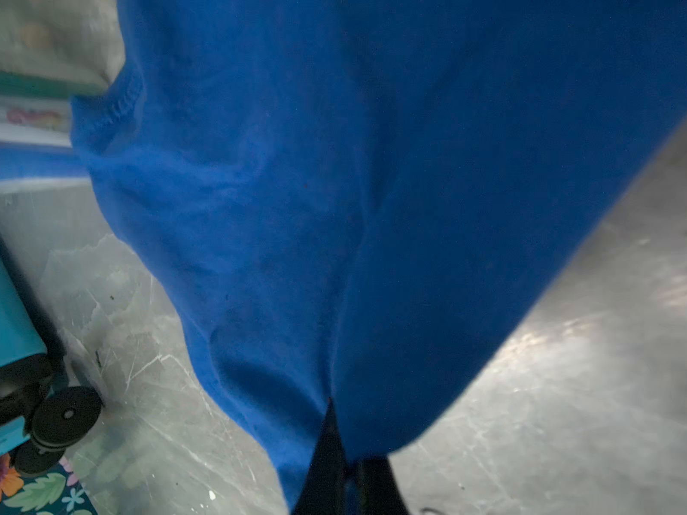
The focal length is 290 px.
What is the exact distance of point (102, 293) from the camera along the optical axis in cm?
28.0

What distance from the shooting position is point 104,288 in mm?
275

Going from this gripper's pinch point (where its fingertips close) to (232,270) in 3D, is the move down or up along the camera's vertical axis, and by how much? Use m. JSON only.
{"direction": "up", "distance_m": 0.042}

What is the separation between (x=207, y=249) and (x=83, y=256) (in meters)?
0.23

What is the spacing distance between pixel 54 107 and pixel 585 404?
0.924ft

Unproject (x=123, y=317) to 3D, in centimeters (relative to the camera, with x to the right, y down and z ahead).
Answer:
(-20.4, 5.2, 27.3)

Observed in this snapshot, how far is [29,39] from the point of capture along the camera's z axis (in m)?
0.21

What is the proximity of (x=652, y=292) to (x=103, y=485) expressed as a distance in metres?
0.70

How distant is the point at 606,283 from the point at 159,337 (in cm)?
29.2

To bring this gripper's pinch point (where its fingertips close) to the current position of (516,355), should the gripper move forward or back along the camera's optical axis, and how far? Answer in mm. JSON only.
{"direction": "forward", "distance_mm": 18}

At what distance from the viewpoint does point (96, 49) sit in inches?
7.09

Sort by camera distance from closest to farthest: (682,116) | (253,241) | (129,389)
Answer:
(682,116) < (253,241) < (129,389)

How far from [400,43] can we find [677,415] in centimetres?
14.4

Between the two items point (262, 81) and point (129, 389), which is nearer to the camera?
point (262, 81)

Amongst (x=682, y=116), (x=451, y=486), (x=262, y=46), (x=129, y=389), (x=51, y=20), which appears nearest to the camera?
(x=682, y=116)

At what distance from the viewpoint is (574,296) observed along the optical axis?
0.325ft

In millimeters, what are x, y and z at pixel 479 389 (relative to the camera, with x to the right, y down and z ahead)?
(59, 53, 126)

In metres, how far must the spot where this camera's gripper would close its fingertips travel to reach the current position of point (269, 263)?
0.06

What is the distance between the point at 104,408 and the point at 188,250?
36.1cm

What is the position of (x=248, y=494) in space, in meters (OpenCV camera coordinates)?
(-0.080, 0.187, 0.252)

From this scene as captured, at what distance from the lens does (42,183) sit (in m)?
0.17

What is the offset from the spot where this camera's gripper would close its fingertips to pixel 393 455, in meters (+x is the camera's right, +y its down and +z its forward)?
(0.027, 0.054, 0.066)

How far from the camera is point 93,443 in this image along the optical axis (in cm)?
43.7

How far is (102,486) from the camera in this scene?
0.48 meters

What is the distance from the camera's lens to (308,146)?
0.349ft

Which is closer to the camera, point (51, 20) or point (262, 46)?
point (262, 46)

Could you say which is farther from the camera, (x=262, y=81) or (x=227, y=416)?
(x=227, y=416)
